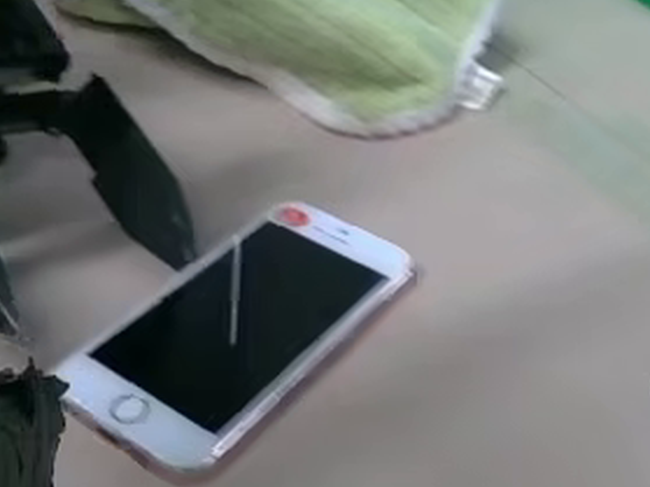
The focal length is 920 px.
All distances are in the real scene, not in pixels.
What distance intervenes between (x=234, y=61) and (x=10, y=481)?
1.031 feet

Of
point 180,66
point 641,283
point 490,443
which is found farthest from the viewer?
point 180,66

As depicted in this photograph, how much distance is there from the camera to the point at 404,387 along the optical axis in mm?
260

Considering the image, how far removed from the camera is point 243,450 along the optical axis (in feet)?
0.782

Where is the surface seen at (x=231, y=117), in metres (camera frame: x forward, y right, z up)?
(0.375, -0.038, 0.050)

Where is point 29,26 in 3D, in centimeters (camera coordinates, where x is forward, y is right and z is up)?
(29.2, -9.3, 6.8)

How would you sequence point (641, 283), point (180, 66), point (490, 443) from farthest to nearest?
point (180, 66) > point (641, 283) > point (490, 443)

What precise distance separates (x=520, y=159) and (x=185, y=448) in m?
0.190

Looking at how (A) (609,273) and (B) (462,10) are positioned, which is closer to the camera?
(A) (609,273)

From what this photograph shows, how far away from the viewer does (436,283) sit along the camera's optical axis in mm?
299

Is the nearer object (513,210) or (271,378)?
(271,378)

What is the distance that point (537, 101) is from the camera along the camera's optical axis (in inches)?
15.79

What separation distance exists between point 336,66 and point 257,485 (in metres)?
0.191

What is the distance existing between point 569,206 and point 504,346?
84 mm

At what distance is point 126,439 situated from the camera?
238mm

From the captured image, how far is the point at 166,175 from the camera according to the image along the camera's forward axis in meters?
0.308

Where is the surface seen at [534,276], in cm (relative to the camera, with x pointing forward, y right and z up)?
(30.5, 6.8, -1.1)

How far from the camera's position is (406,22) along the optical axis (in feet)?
1.236

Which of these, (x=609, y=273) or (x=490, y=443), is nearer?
(x=490, y=443)

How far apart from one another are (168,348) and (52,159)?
0.376 ft

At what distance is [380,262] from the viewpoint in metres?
0.302

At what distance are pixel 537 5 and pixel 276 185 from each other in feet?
0.703

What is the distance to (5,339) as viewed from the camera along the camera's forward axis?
0.861ft
